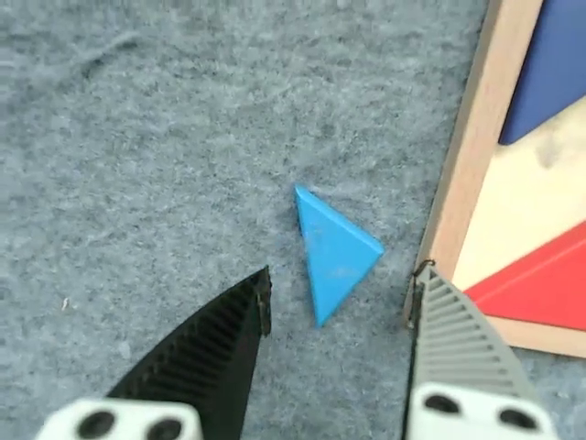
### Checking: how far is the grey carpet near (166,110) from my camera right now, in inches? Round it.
about 5 inches

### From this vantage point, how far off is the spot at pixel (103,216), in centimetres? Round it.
about 14 centimetres

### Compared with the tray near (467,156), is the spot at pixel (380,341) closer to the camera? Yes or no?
no

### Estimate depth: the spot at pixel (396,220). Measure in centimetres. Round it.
about 13 centimetres

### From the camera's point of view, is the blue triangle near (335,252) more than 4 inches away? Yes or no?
yes

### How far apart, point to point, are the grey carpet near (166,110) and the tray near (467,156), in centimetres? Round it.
about 9 centimetres

